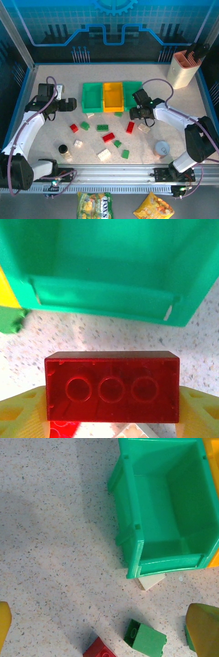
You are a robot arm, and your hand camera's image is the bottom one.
direct distance the green lego seen at x=145, y=638–the cream lego seen at x=151, y=582 (metres) ... 0.077
direct distance the point at x=108, y=579–the point at x=63, y=607 (metres) ... 0.075
direct distance the point at x=82, y=519–the point at x=188, y=628 (metres) ... 0.211
direct distance the point at x=110, y=473–the point at x=99, y=465 (metres) ... 0.022
the cream lego seen at x=151, y=582 depth estimate (metres) ... 0.264
